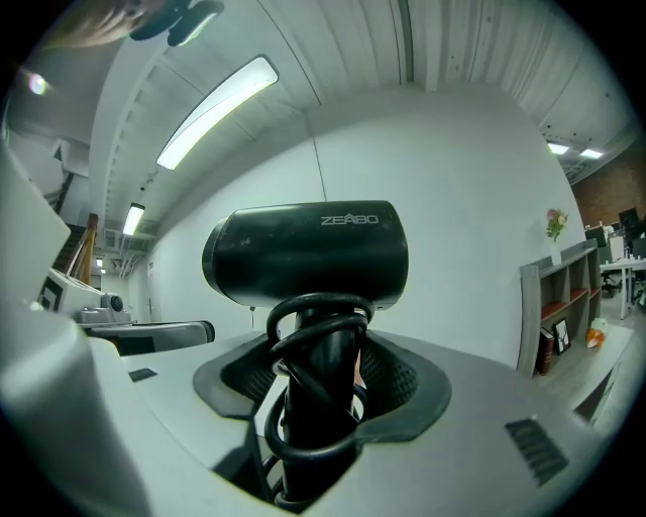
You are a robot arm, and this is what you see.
[request] Quick one: point (219, 246) nearer the lens than point (444, 220)?
[reply] yes
[request] Which is the far one, point (456, 216) or point (314, 266)?
[reply] point (456, 216)
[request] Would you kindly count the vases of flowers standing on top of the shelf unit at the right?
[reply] There is one vase of flowers on top of the shelf unit.
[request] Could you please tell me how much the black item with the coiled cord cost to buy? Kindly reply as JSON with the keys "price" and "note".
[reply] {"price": null, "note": "I'm sorry, but the purchase price can't be told from the photo."}
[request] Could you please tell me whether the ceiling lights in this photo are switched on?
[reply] Yes, the ceiling lights are on and glowing bright white.
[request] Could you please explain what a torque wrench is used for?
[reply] A torque wrench is used to tighten a bolt or nut to a specific torque.
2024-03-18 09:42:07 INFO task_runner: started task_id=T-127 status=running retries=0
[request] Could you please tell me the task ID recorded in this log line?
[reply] The task ID recorded in the log line is T-127.
[request] I'd like to know which is nearer the camera: the hair dryer at pixel (307, 252) or point (449, 181).
[reply] hair dryer at pixel (307, 252)
